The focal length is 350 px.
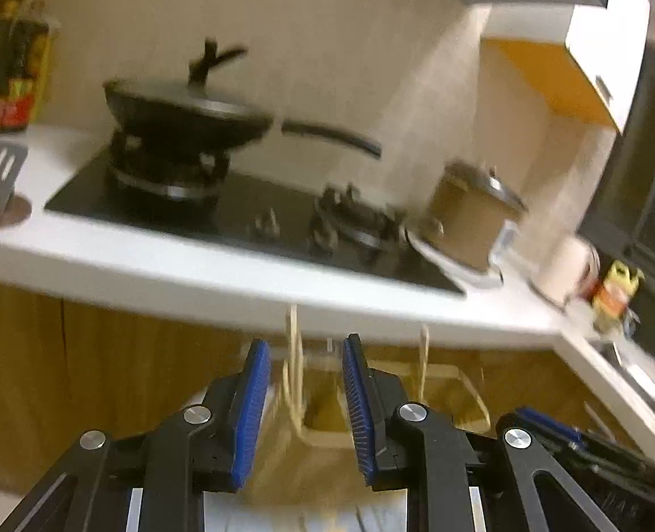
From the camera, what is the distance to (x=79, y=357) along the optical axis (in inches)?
13.93

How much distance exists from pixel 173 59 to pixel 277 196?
44.1cm

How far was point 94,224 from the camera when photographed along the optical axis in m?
0.34

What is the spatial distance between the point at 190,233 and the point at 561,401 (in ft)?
3.13

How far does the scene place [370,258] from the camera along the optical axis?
0.61 metres

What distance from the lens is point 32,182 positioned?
0.35 m

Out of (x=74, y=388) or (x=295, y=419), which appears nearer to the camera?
(x=295, y=419)

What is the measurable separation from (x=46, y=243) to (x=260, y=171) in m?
0.68

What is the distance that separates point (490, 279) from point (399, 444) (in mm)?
928

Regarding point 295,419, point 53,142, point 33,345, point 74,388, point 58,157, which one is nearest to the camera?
point 295,419

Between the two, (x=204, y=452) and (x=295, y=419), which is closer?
(x=204, y=452)

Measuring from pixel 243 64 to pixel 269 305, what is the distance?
66.2cm

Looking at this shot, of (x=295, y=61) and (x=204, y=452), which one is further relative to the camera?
(x=295, y=61)

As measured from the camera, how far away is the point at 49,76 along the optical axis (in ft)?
1.81

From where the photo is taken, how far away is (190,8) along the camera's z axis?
61.7 centimetres

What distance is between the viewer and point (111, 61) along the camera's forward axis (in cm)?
61.0

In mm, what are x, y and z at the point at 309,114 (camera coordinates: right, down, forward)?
(-44, -403, 871)

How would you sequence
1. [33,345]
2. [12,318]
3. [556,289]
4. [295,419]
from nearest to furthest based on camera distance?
1. [295,419]
2. [12,318]
3. [33,345]
4. [556,289]

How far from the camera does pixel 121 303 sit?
32.2 centimetres

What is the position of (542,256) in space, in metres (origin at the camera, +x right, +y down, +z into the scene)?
(0.889, -0.036, 1.247)

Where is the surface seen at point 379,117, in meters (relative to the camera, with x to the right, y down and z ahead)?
(0.155, -0.430, 0.940)

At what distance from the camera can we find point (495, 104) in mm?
1043

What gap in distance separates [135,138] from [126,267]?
0.963ft
